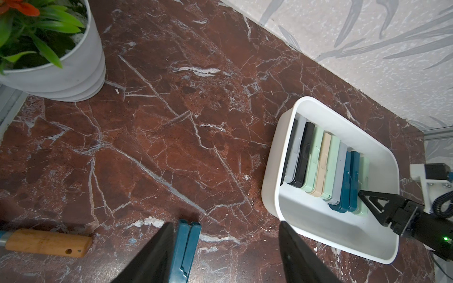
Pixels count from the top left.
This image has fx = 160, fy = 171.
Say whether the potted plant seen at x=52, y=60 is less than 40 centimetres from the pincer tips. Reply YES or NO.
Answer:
YES
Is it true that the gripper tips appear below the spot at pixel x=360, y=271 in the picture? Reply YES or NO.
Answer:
NO
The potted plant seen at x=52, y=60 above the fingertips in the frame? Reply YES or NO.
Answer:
YES
